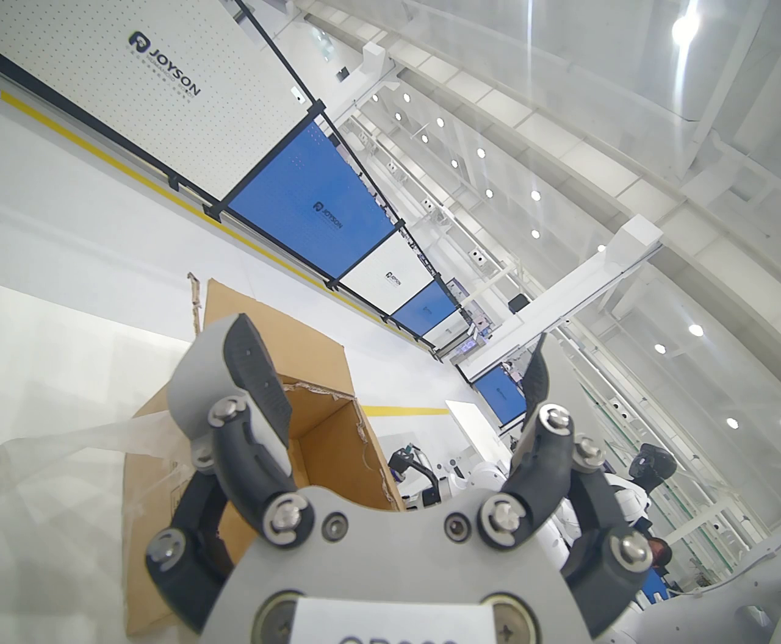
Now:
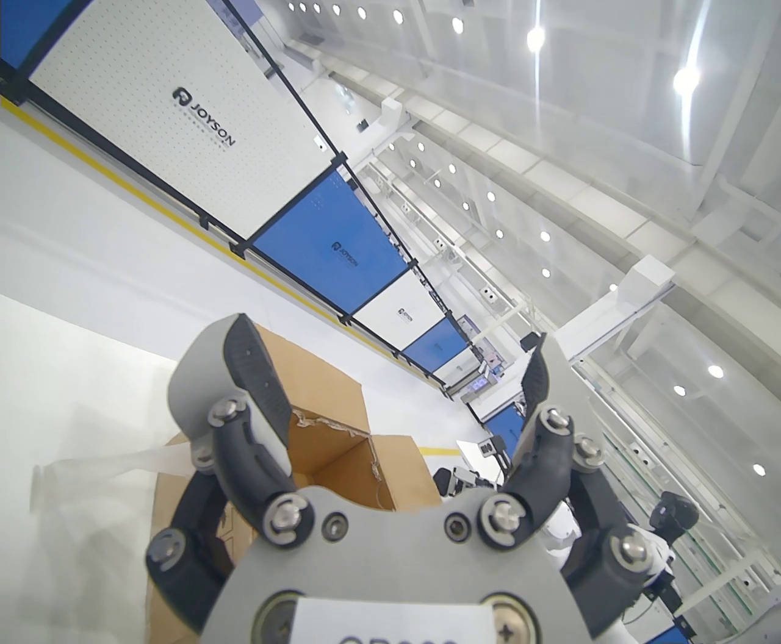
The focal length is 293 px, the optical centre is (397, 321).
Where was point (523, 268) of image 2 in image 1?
[512, 228]
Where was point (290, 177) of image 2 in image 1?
[263, 130]
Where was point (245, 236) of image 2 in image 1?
[219, 197]
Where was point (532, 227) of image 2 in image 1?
[523, 186]
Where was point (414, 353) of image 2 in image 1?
[403, 317]
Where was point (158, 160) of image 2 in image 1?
[116, 115]
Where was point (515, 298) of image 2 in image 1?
[504, 260]
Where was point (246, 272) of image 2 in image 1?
[222, 236]
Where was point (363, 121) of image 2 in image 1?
[344, 68]
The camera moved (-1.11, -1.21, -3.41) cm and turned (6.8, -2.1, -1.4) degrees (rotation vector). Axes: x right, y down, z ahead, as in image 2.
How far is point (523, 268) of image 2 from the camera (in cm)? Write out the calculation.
Same point in image 1: (512, 228)
Lens distortion: small
Corrected for the turn = (512, 228) rotated by (-6.8, 2.1, 1.4) degrees = (523, 267)
Disparity in y = 267 - 268 = -1 px, too small to triangulate
Depth ~ 774.3 cm
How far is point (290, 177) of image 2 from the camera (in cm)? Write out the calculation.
Same point in image 1: (263, 130)
Lens distortion: small
Corrected for the turn = (263, 130) rotated by (-6.8, 2.1, 1.4) degrees = (288, 176)
Disparity in x = 288 - 290 = -2 px, too small to triangulate
Depth ~ 220.8 cm
